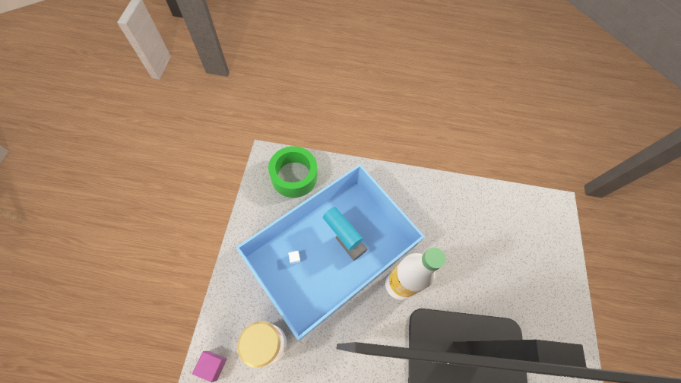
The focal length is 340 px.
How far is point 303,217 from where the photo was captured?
28.88 inches

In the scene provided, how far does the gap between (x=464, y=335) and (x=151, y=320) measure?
1.37 metres

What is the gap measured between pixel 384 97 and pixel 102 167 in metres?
1.59

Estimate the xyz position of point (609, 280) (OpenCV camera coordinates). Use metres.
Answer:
(1.324, 0.439, 1.659)

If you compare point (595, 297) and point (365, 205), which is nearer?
point (365, 205)

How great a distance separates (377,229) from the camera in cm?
73.2

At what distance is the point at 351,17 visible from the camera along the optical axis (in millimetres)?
2328

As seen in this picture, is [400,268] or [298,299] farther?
[298,299]

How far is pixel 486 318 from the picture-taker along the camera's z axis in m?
0.66

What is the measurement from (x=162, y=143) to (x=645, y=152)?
235.9cm

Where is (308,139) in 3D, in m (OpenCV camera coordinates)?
(-0.177, -0.292, 1.896)

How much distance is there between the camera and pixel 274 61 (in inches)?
83.40

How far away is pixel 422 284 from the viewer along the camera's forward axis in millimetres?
541

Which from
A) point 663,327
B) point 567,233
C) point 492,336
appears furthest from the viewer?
point 663,327

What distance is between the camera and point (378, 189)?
0.70m

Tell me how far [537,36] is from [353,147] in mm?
1623

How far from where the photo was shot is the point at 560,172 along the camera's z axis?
1904mm
